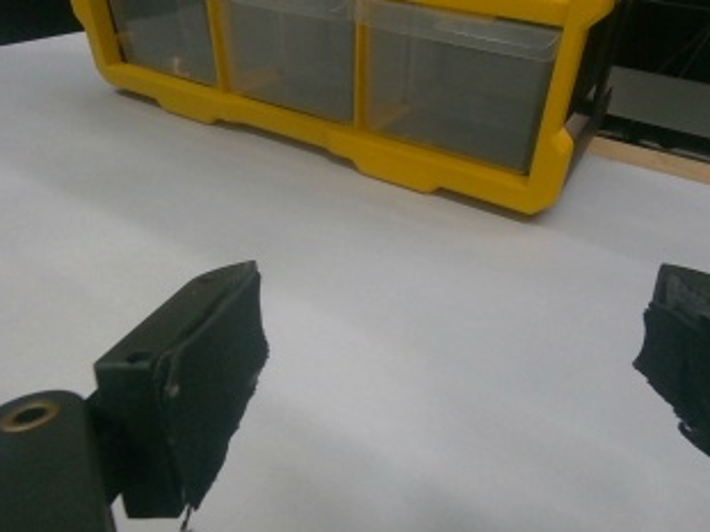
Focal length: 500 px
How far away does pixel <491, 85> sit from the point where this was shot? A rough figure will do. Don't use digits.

two hundred sixty-four millimetres

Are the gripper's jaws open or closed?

Open

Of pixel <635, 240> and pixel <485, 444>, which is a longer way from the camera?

pixel <635, 240>

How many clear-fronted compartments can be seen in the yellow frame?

Three

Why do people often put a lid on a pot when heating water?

A lid keeps the heat in, so the water boils sooner.

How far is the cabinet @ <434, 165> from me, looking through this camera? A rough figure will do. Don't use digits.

two hundred ninety-eight millimetres

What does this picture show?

Two dark gripper jaws are held over a white surface, with a yellow-framed unit with clear-fronted compartments behind them.

